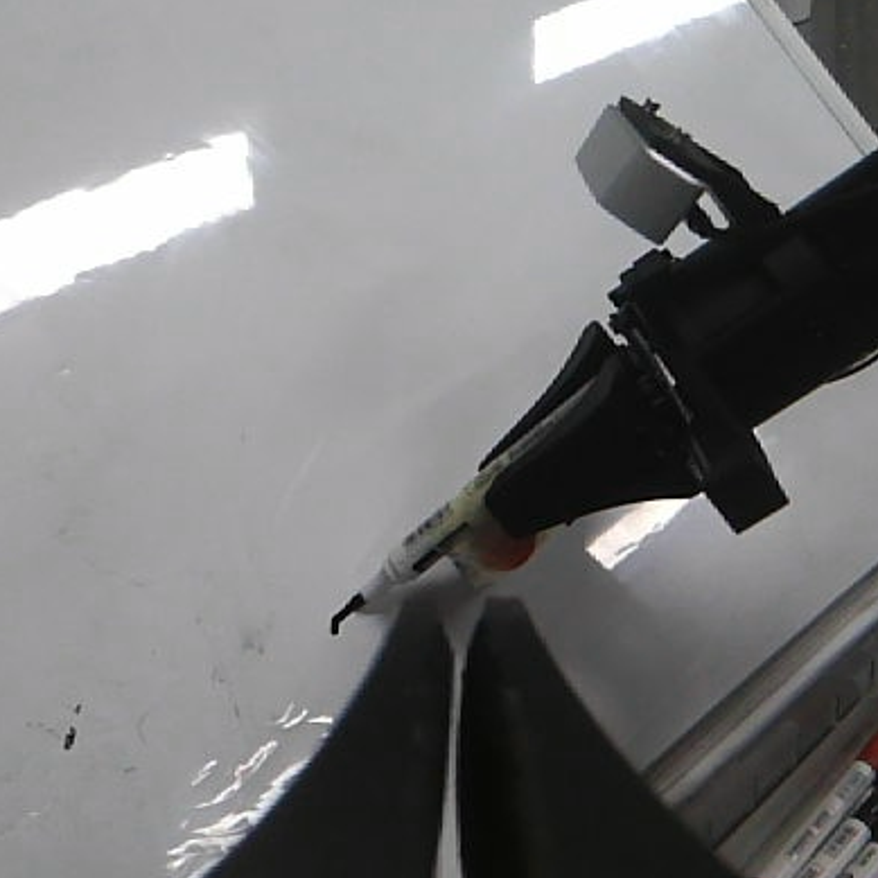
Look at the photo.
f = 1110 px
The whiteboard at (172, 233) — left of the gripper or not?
Yes.
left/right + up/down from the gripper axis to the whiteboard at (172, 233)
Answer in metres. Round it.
0.11 m left; 0.03 m down.
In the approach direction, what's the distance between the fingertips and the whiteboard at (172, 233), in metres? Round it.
Approx. 0.33 m.
